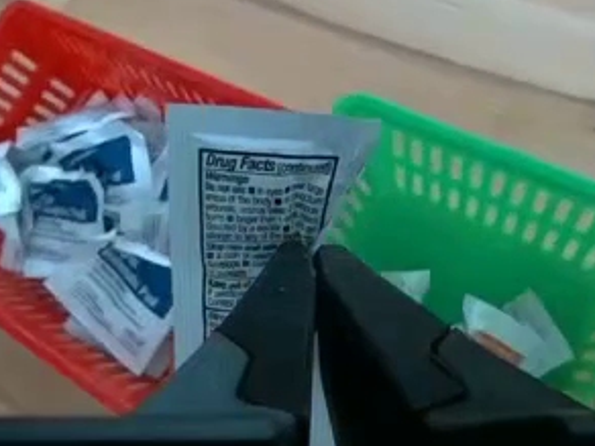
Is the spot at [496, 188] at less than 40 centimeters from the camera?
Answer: Yes
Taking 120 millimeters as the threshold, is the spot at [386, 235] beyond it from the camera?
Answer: Yes
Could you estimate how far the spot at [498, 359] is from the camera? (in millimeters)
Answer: 71
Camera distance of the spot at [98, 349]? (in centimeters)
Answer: 24.1
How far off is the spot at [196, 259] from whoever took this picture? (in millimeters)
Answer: 126
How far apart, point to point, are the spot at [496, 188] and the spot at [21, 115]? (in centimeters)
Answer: 20.5
